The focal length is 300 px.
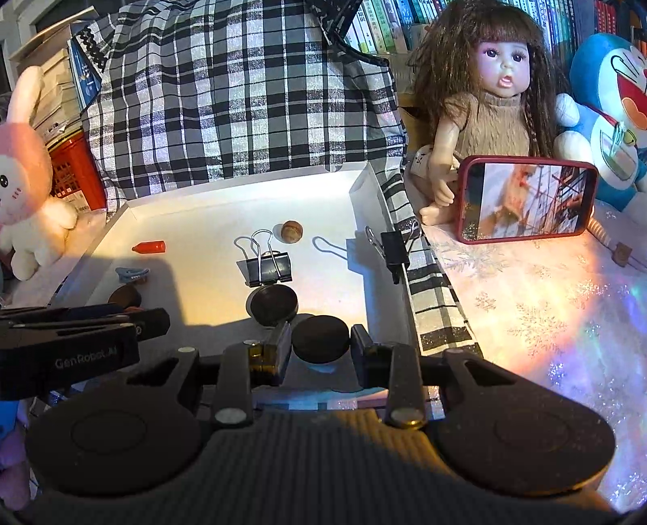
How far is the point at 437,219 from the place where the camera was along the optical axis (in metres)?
0.262

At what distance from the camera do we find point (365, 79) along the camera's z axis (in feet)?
0.859

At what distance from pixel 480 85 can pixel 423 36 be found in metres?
0.112

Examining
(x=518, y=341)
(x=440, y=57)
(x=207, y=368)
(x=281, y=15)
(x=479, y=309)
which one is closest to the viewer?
(x=207, y=368)

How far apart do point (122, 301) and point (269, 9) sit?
33.2cm

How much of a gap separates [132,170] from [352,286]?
11.91 inches

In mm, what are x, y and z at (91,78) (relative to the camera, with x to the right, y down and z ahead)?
(-318, -249, 273)

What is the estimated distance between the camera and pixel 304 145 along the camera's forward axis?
1.040ft

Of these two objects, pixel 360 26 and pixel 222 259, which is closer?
pixel 222 259

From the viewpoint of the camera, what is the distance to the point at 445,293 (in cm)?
19.8

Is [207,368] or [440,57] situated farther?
[440,57]

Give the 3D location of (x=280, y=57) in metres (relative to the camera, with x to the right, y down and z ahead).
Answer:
(-0.043, -0.218, 0.276)

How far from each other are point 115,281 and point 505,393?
32.7cm

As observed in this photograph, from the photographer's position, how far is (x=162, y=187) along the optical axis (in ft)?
1.069

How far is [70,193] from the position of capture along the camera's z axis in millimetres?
371

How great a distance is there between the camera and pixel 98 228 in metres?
0.363

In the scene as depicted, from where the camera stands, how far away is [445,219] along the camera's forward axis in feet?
0.851
